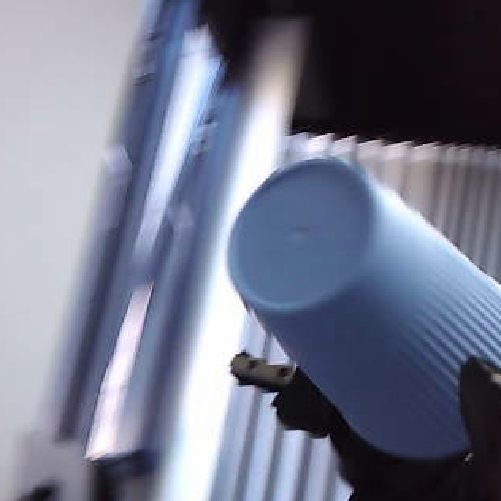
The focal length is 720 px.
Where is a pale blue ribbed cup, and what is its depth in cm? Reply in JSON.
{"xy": [368, 297], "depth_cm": 24.5}
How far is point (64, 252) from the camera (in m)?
1.622
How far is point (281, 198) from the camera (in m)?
0.279
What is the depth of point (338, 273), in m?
0.249
